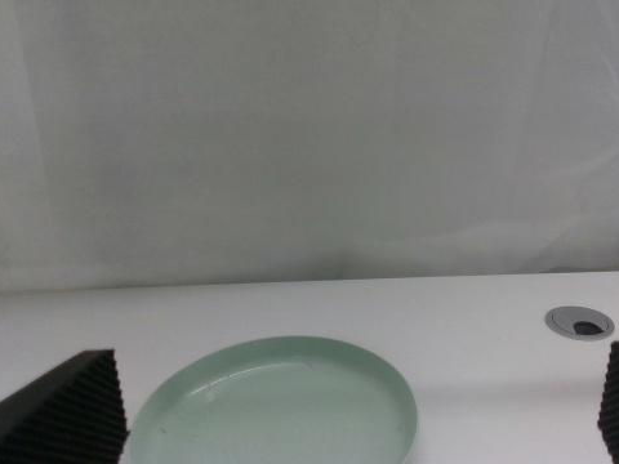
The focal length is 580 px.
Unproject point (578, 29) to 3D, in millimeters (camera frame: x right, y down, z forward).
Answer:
(252, -190, 535)

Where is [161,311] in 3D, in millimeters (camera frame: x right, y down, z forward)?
(-141, 76, 572)

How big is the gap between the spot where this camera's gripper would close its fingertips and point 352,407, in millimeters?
313

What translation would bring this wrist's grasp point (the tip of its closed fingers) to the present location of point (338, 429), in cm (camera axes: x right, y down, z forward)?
(0.6, 10.3, 27.8)

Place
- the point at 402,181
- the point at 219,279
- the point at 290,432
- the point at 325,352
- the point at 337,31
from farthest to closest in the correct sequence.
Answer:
the point at 219,279 > the point at 402,181 > the point at 337,31 > the point at 325,352 > the point at 290,432

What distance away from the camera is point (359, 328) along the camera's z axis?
51.8 cm

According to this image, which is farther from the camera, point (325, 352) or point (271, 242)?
point (271, 242)

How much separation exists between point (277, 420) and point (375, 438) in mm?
70

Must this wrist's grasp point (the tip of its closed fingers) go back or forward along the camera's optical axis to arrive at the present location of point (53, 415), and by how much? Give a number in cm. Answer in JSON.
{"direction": "back", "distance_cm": 2.4}

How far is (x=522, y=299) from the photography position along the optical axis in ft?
1.806

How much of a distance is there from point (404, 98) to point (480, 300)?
0.207m

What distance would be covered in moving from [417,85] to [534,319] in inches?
9.50

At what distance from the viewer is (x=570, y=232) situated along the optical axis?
619 mm

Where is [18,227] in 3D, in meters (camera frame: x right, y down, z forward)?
(-0.289, -0.005, 0.603)

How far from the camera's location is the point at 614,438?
0.370 feet

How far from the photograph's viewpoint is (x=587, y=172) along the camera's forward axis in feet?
1.944

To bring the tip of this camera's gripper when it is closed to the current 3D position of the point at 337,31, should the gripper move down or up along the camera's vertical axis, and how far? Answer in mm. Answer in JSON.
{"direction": "up", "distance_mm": 213}

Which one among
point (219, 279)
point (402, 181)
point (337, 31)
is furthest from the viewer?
point (219, 279)

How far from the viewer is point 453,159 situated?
1.901 feet

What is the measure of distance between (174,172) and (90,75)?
0.112 m

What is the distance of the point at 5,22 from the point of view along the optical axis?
52.6 cm

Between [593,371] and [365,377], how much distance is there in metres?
0.176

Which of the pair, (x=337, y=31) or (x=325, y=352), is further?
(x=337, y=31)

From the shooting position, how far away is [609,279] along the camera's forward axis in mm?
580

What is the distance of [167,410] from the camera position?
1.376ft

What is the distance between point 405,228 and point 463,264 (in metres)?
0.080
